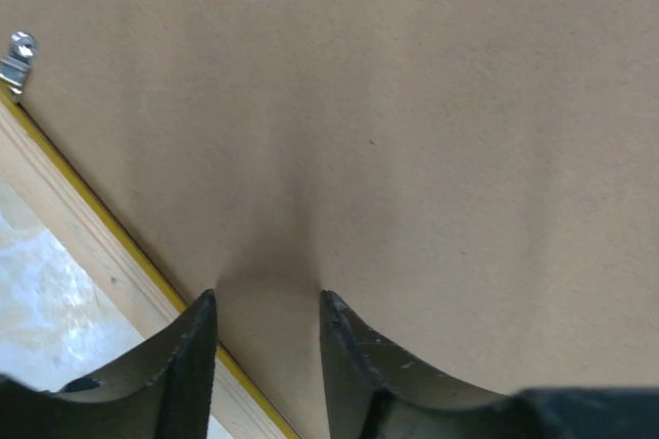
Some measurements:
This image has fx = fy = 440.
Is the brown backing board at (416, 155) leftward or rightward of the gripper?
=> I'm going with right.
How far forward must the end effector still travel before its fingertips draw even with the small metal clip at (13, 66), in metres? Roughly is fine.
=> Still 0.06 metres.
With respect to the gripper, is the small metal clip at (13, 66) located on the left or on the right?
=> The small metal clip at (13, 66)? left.
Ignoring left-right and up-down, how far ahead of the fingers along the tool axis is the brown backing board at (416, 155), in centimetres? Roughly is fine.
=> The brown backing board at (416, 155) is 4 centimetres ahead.
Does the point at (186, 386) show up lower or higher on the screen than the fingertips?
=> In the shot, the point at (186, 386) appears lower than the fingertips.
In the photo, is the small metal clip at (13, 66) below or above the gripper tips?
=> In the photo, the small metal clip at (13, 66) is above the gripper tips.
